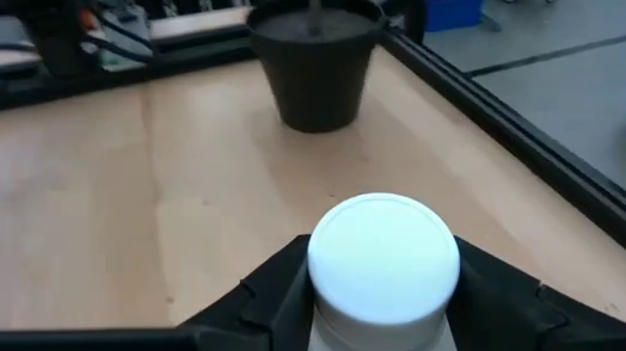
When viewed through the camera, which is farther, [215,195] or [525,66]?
[525,66]

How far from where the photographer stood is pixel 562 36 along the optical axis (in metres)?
2.393

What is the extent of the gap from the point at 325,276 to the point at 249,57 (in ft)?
1.455

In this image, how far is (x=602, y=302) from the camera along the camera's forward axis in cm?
23.1

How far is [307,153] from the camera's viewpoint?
1.154 feet

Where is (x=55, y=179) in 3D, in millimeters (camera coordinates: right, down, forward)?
(-218, 4, 340)

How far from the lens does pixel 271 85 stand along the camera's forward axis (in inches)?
14.03

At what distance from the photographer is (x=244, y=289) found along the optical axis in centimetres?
7.3

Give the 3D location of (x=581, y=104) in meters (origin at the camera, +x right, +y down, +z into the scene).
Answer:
(1.329, -0.353, 1.836)

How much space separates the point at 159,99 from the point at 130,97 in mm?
34

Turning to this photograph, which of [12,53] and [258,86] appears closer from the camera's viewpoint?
[258,86]

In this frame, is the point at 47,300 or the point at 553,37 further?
the point at 553,37

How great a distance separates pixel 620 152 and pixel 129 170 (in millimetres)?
1910

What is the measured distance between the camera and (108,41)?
43.6 cm

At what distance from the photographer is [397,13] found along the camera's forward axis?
529mm

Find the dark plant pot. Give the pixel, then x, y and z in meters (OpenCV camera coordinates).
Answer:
(318,61), at (0.005, -0.090, 0.307)

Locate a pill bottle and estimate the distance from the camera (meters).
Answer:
(384, 264), 0.085 meters

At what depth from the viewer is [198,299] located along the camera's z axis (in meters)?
0.249

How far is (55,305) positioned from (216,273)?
101mm
